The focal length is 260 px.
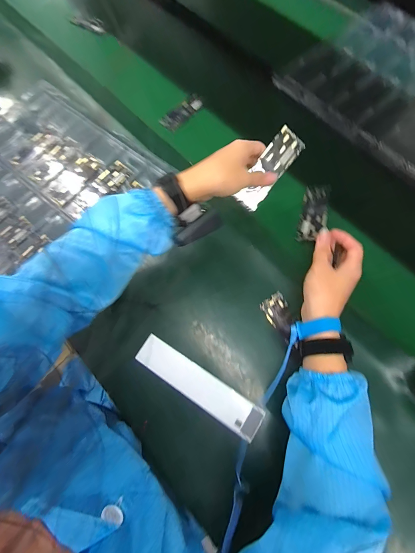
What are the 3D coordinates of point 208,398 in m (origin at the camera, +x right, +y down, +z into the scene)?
(0.002, 0.188, 0.392)

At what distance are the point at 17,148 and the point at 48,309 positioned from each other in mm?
450

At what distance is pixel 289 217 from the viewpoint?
0.481 meters

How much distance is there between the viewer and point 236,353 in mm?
416

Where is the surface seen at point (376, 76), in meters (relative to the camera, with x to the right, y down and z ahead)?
(0.393, -0.466, 0.594)

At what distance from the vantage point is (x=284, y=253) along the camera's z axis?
1.503ft

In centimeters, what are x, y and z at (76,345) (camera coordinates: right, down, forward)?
(-22.3, 11.7, 43.5)

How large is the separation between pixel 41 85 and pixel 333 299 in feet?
2.485

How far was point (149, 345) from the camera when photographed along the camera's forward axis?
0.422 m

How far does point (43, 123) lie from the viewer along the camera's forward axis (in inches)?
22.61

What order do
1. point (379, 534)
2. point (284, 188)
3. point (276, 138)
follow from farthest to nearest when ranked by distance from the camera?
1. point (284, 188)
2. point (276, 138)
3. point (379, 534)

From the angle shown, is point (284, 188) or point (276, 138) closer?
point (276, 138)

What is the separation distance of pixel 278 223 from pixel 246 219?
6.0cm

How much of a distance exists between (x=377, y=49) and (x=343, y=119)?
0.260 metres

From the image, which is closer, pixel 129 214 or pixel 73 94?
pixel 129 214

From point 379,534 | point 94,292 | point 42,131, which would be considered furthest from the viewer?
point 42,131

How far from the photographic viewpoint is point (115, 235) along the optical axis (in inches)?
12.25

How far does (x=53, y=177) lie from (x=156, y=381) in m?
0.455

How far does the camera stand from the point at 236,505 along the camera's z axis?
0.329 m

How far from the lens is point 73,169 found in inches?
20.89

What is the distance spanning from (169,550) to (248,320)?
11.33 inches

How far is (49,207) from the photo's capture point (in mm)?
495

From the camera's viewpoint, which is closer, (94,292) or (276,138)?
(94,292)
